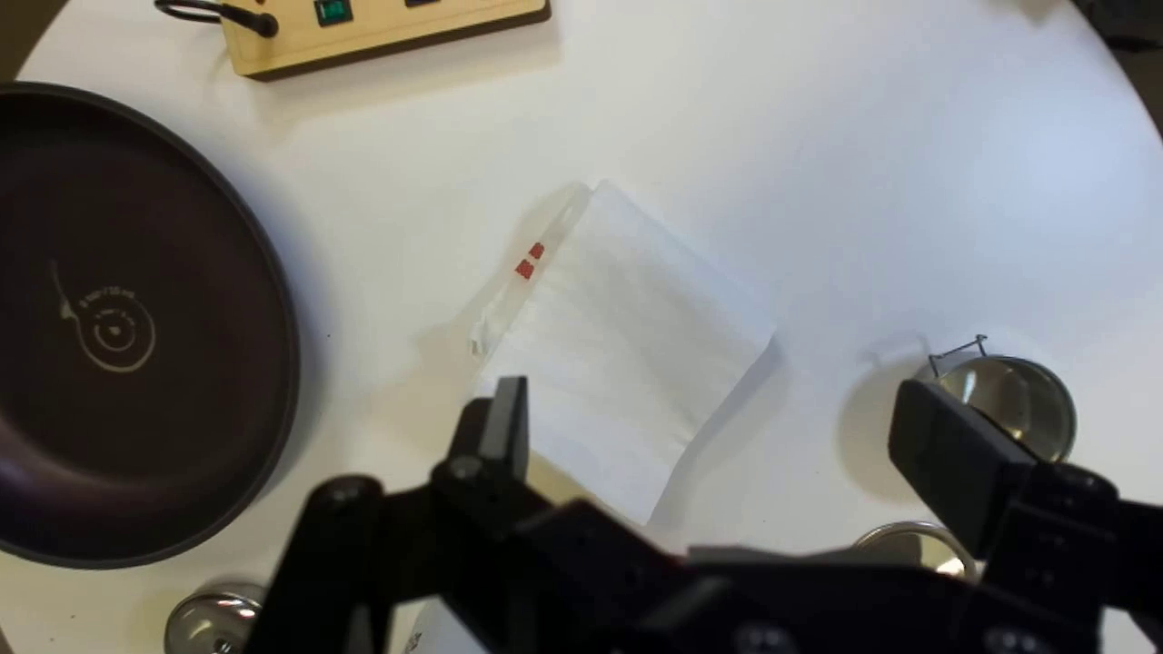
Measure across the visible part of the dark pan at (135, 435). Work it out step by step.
True size ≈ 28.7 cm
Opposite edges: (149, 118), (149, 563)
Size in pixels = 563 − 118 = 445 px
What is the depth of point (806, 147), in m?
0.428
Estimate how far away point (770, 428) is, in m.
0.464
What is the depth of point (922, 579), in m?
0.094
